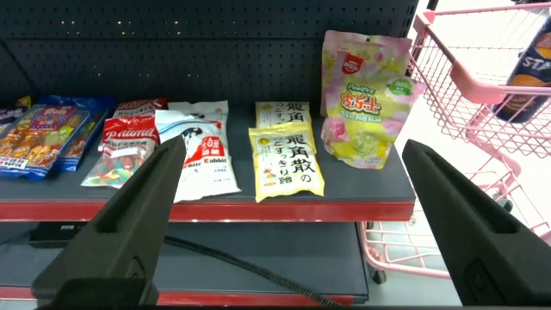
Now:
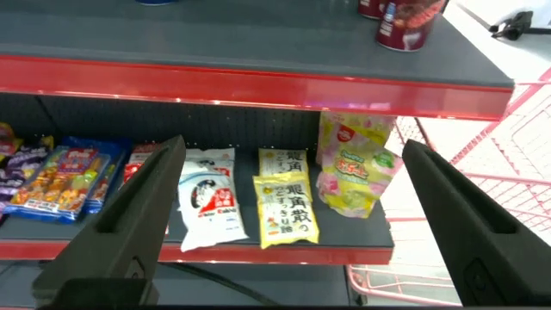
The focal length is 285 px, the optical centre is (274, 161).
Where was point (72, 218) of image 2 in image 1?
[42, 174]
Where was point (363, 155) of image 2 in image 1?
[374, 86]
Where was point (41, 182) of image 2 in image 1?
[11, 138]
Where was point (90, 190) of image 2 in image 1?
[65, 146]
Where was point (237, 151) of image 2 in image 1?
[231, 105]
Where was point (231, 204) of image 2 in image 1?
[220, 153]
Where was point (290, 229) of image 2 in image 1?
[290, 180]
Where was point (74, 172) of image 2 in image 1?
[48, 128]
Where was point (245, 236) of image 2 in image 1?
[237, 189]
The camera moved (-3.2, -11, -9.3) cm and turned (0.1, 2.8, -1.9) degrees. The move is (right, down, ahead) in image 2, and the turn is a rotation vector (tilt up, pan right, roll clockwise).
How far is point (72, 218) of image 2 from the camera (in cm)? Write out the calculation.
In image 1: (42, 174)
Lens distortion: small
Without the rotation = (42, 174) rotated by (-0.1, -2.8, 1.9) degrees = (18, 167)
Parallax in x = 18 - 72 = -54 px
Pixels from centre = 18 - 274 = -256 px
Depth = (focal length * move right - pixels from centre * move ahead) / parallax = (285 * (-3.2) - (-256) * (-9.3)) / (-54) = (-912 - 2380.8) / (-54) = -3292.8 / (-54) = 61.0 cm
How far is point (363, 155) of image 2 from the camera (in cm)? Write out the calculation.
In image 1: (374, 86)
Lens distortion: small
Without the rotation = (374, 86) rotated by (-0.1, -2.8, 1.9) degrees = (361, 91)
Parallax in y = 91 - 155 = -64 px
Pixels from centre = 91 - 161 = -70 px
Depth = (focal length * move down - pixels from centre * move ahead) / parallax = (285 * (-11) - (-70) * (-9.3)) / (-64) = (-3135 - 651) / (-64) = -3786 / (-64) = 59.2 cm
